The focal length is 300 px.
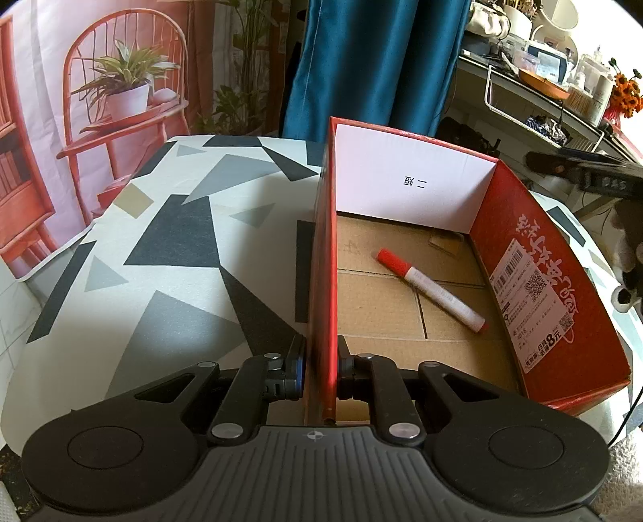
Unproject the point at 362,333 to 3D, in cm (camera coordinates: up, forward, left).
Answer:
(-5.6, 26.4, -4.0)

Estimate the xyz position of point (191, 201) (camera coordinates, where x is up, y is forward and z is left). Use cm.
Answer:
(9.1, 36.4, 16.6)

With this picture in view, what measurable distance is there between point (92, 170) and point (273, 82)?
817 millimetres

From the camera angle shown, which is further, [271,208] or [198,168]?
[198,168]

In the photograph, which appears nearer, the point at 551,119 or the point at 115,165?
the point at 551,119

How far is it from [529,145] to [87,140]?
160.2 cm

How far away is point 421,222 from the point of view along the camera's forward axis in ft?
1.224

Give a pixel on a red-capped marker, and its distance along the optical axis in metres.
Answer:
(432,291), 0.292 metres

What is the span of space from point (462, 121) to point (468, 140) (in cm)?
20.1

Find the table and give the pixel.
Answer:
(169, 257)

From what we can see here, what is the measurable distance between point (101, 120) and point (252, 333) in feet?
2.614

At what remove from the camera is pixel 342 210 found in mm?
363

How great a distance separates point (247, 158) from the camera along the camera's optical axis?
1.529ft

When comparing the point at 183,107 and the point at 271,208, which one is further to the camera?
the point at 183,107

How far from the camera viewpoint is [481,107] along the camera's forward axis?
100.5 centimetres

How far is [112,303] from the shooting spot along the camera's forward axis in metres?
0.243

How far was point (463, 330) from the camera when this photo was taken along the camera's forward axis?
0.911 ft

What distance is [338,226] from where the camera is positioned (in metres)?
0.360

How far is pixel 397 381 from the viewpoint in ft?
0.274
